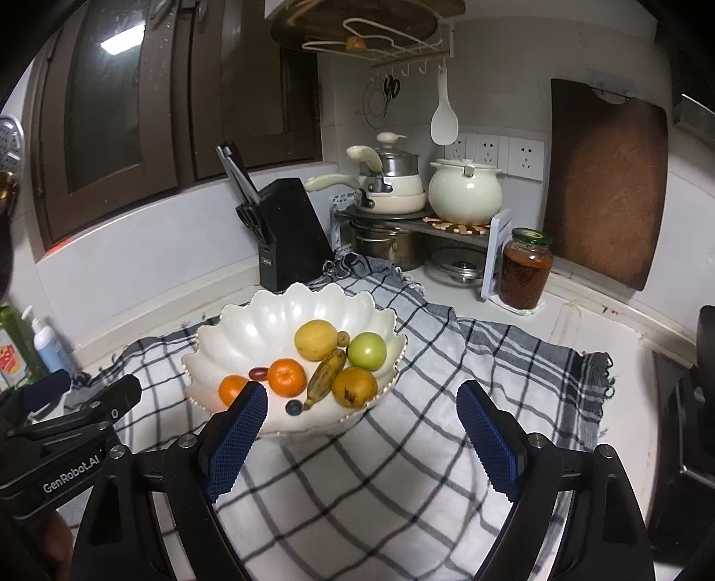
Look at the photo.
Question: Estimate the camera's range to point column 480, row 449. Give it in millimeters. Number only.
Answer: 83

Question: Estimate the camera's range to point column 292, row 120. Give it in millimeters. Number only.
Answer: 591

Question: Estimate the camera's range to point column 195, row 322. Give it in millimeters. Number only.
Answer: 484

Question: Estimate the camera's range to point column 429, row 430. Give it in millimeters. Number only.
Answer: 285

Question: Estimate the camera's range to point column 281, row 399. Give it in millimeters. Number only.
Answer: 321

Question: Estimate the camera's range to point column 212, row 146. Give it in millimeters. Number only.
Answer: 483

